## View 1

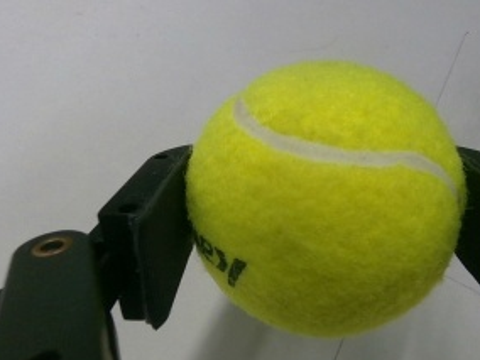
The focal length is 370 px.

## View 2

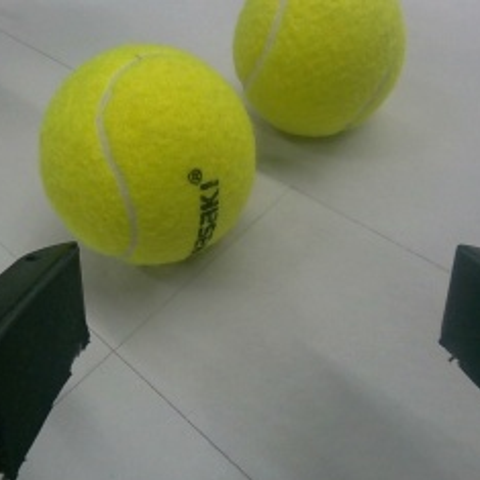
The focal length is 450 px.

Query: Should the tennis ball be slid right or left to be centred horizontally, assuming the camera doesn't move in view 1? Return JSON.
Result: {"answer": "left"}
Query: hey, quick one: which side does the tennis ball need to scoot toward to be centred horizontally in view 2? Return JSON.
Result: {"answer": "right"}
